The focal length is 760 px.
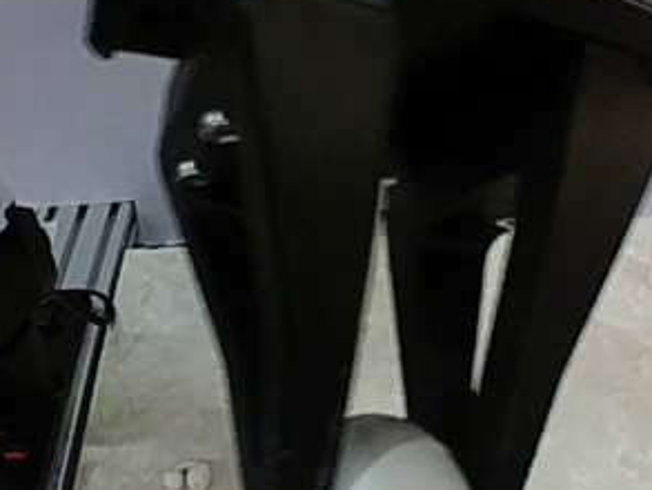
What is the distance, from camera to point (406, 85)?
120mm

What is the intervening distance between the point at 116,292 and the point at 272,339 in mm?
496

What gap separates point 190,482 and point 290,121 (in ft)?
1.25

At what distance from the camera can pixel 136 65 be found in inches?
22.42

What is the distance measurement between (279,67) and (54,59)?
536 millimetres

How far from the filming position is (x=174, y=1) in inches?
4.53

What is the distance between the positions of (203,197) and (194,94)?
0.02m

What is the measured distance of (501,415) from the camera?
102 millimetres

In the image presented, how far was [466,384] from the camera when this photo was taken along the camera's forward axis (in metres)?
0.13

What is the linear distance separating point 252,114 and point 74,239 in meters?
0.57

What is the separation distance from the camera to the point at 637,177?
0.10 m

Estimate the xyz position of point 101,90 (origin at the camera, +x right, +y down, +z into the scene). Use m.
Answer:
(-0.179, -0.124, 0.582)

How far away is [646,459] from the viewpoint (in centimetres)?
42.6

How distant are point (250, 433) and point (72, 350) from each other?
0.44 m

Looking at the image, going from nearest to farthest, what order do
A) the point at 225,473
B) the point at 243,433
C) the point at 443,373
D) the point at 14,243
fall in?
the point at 243,433, the point at 443,373, the point at 14,243, the point at 225,473

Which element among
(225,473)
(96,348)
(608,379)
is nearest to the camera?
(225,473)

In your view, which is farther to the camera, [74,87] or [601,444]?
[74,87]

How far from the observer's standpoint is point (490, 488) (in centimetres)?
10.2

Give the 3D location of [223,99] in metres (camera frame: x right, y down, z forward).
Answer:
(-0.012, -0.018, 0.092)

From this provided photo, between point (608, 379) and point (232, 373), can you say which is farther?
point (608, 379)

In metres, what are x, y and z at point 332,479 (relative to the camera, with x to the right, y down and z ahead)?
(0.001, 0.030, 0.095)

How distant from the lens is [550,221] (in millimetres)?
99

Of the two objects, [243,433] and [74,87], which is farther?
[74,87]
